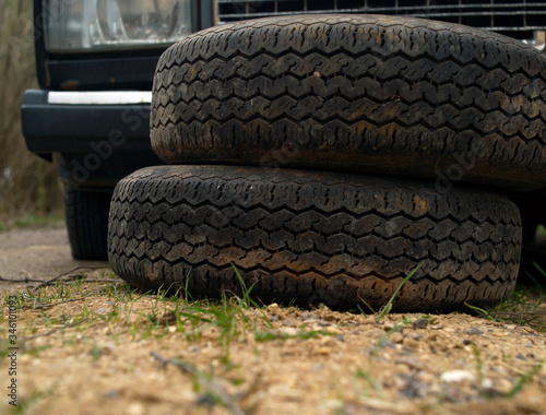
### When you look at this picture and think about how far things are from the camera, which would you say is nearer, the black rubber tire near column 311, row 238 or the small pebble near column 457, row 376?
the small pebble

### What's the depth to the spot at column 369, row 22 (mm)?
1174 millimetres

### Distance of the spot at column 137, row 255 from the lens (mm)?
1250 millimetres

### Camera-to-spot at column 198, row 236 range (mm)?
1183 millimetres

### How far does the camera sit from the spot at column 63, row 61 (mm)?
1615 millimetres

